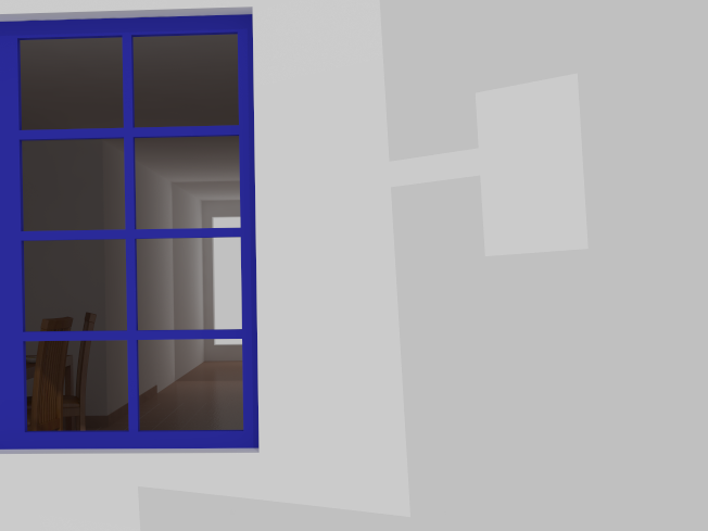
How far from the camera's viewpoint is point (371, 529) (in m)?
3.08

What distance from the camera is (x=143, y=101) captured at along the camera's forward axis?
6.54 meters

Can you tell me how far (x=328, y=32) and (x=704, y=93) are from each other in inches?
46.9

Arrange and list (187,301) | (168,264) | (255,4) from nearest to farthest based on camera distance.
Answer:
(255,4) → (168,264) → (187,301)

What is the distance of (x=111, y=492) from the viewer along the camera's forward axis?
3.06 meters

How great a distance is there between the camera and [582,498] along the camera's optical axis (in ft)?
10.2

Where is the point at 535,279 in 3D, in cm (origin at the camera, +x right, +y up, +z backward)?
(57, -5, -310)

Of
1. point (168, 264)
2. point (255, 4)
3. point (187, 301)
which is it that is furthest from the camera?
point (187, 301)

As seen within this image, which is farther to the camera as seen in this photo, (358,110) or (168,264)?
(168,264)

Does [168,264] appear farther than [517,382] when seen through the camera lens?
Yes

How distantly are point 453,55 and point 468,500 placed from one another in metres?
1.41

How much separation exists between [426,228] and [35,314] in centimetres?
595

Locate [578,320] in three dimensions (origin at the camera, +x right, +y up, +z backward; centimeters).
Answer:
(70, -18, -311)

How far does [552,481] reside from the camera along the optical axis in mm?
3096

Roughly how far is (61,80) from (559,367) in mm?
3910

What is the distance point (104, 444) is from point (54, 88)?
3.52 meters

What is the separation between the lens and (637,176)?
10.2ft

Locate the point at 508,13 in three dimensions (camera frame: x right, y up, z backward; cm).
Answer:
(48, 79, -311)

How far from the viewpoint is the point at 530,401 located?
310 cm

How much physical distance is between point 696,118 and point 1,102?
7.36ft

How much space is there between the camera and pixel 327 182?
10.1ft

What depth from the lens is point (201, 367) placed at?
45.2ft
